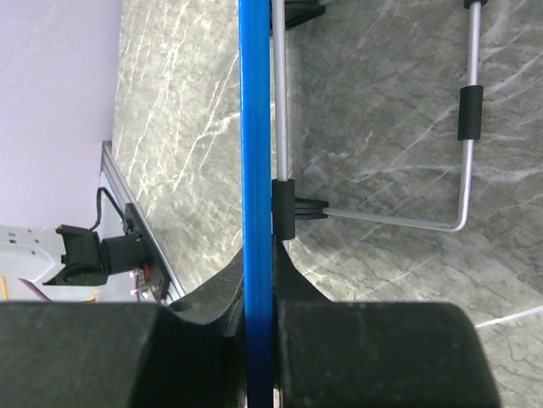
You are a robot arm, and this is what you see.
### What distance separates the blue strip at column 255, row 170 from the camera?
About 6.5 centimeters.

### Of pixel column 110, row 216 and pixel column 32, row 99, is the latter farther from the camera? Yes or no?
No.

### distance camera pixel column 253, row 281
About 6.8 centimeters.

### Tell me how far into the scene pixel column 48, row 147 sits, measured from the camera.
About 67.6 centimeters.

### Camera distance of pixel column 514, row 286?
About 16.6 centimeters.

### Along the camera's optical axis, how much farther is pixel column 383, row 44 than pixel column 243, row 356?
About 13.3 centimeters.

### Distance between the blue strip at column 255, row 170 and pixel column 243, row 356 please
About 4.2 centimeters.

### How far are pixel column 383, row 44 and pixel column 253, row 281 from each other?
About 19.4 centimeters.

